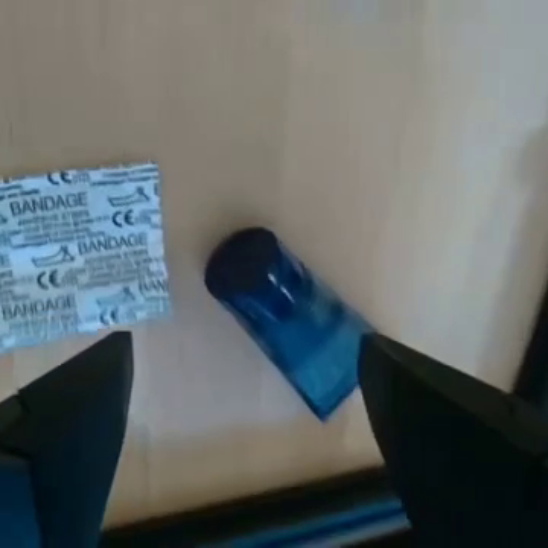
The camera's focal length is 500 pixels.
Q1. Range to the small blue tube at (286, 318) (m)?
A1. 0.174 meters

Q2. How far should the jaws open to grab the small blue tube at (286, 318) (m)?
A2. 0.034 meters

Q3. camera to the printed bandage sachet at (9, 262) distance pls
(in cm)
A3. 15.6 centimeters

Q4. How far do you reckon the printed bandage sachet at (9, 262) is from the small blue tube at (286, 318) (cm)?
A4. 9.4 centimeters

